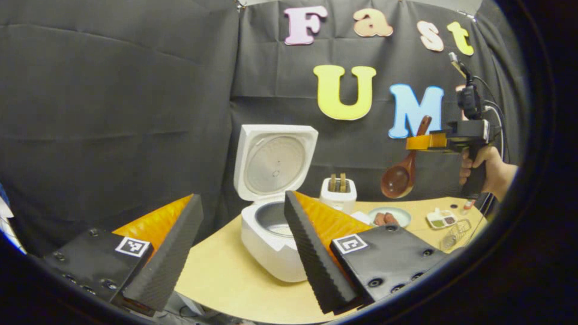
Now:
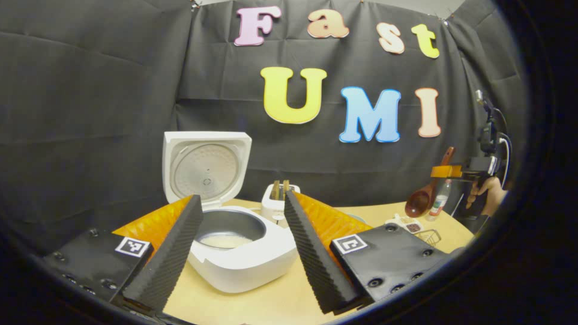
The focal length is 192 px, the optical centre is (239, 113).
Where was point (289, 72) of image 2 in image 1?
[340, 70]
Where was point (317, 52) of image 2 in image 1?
[365, 50]
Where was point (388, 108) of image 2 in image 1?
[433, 105]
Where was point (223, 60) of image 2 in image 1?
[275, 59]
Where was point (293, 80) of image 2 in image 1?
[345, 78]
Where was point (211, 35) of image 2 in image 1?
[261, 34]
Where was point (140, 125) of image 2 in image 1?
[198, 122]
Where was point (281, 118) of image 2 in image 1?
[334, 115]
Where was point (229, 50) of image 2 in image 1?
[280, 49]
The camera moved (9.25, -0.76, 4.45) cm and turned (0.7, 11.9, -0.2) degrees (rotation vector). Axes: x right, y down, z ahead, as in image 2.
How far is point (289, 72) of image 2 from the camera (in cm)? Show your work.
Match in image 1: (340, 70)
Lens distortion: too large to triangulate
Depth by eye: about 101.2 cm
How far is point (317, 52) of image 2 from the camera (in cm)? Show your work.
Match in image 1: (365, 50)
Lens distortion: too large to triangulate
Depth by eye: about 98.4 cm
